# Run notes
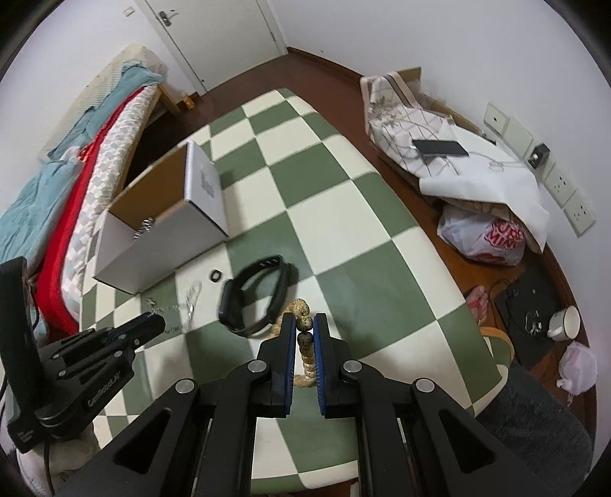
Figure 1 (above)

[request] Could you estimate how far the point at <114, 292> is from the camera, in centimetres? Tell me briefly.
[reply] Approximately 27.6 cm.
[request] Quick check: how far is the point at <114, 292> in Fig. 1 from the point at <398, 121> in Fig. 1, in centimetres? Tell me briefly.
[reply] roughly 77.5 cm
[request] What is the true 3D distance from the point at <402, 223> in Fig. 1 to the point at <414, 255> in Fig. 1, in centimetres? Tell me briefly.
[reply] approx 3.3 cm
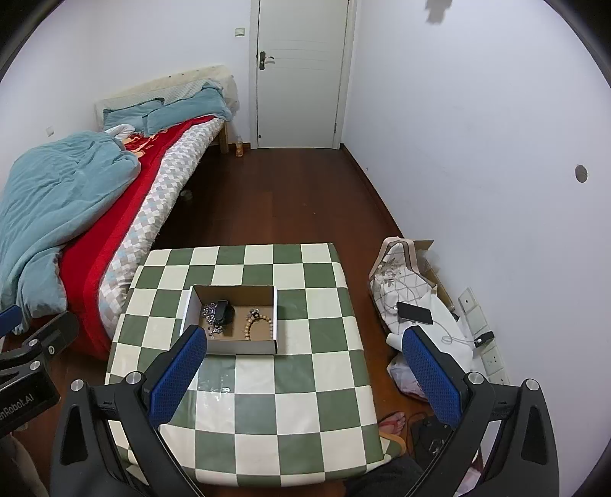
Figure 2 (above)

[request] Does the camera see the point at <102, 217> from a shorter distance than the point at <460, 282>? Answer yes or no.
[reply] Yes
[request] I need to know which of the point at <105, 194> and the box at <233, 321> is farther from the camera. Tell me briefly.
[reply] The point at <105, 194> is deeper.
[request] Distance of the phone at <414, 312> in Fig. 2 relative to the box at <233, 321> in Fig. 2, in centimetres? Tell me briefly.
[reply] 62.9 cm or so.
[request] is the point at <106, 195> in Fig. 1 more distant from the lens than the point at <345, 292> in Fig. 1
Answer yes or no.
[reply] Yes
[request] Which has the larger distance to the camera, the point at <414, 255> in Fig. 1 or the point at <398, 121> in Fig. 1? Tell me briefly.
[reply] The farther one is the point at <398, 121> in Fig. 1.
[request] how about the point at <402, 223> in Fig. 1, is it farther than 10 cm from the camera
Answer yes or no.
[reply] Yes
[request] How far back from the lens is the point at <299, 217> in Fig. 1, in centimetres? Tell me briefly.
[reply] Approximately 22.7 cm.
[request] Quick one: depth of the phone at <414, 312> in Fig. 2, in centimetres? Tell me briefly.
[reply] Looks like 77.0 cm.
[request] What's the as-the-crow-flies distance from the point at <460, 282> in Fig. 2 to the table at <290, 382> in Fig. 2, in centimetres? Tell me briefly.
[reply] That's roughly 76.0 cm.
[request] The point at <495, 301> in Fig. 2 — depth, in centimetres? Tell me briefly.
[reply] It's roughly 58.6 cm from the lens.
